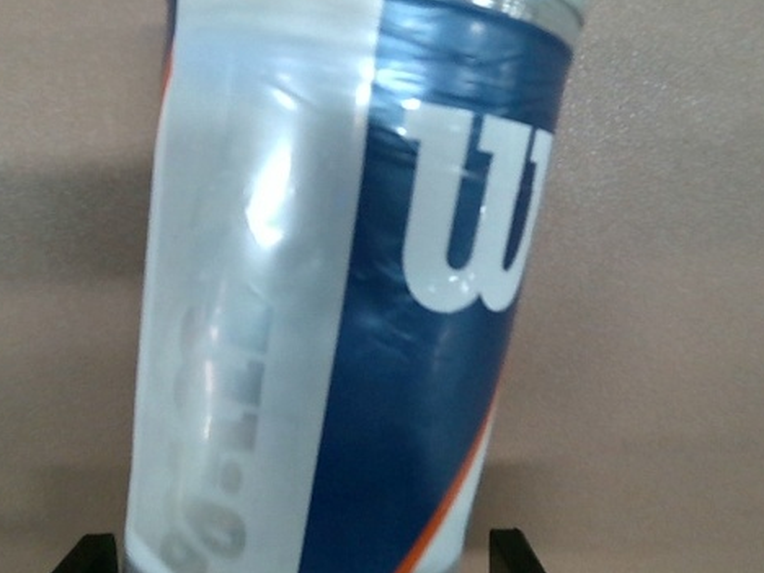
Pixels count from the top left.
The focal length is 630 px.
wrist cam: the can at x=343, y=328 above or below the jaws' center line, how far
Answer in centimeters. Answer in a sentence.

According to the wrist camera, the can at x=343, y=328 sits relative to the claw's center line at 6.4 centimetres up.

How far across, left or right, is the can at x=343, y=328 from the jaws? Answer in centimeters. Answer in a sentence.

The lateral offset of the can at x=343, y=328 from the gripper fingertips is 1.0 centimetres right.

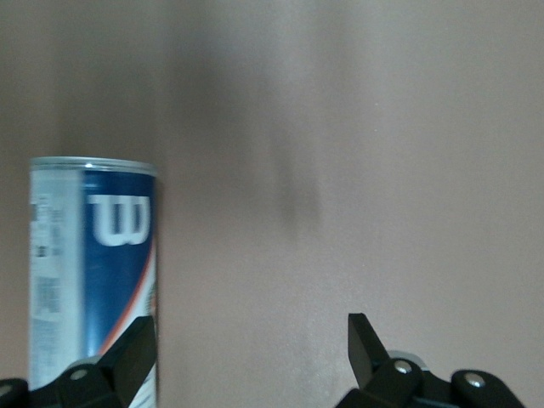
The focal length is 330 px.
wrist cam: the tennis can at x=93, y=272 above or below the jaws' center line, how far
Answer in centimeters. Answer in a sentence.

According to the wrist camera, the tennis can at x=93, y=272 sits relative to the claw's center line at 1.4 centimetres up.

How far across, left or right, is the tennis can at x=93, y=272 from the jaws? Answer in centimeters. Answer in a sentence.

The lateral offset of the tennis can at x=93, y=272 from the gripper fingertips is 10.0 centimetres left.

